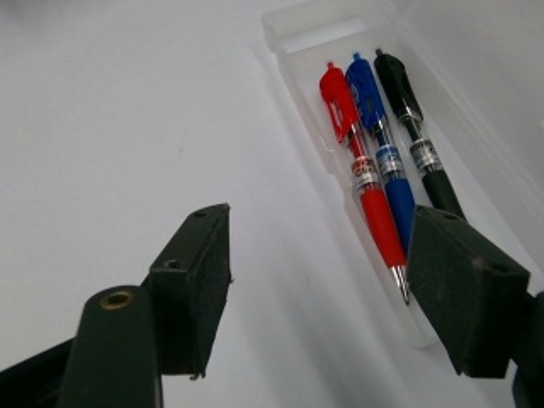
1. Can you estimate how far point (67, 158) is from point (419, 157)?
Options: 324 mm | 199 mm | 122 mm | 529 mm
199 mm
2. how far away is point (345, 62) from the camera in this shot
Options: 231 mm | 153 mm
231 mm
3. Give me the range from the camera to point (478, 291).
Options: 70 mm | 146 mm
70 mm
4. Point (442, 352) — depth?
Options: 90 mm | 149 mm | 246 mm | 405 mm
149 mm
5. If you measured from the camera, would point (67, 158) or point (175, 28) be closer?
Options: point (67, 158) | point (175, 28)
point (67, 158)
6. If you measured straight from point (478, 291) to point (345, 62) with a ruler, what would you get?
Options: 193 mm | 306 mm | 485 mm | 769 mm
193 mm
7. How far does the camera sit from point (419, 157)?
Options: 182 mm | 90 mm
182 mm
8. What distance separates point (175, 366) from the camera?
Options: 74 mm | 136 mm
74 mm
